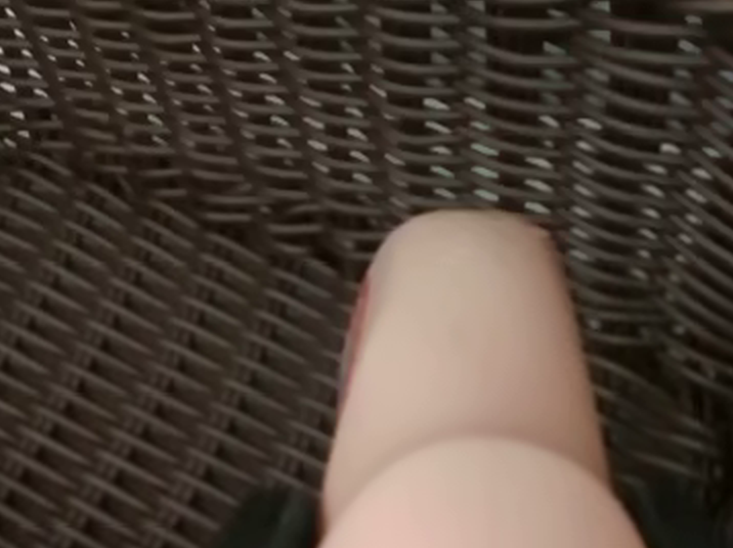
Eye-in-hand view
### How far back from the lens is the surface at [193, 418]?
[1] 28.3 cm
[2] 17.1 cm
[1]

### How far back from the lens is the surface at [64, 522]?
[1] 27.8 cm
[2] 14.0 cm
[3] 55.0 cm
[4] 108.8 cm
[1]

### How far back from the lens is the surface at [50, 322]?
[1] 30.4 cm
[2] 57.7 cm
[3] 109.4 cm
[1]

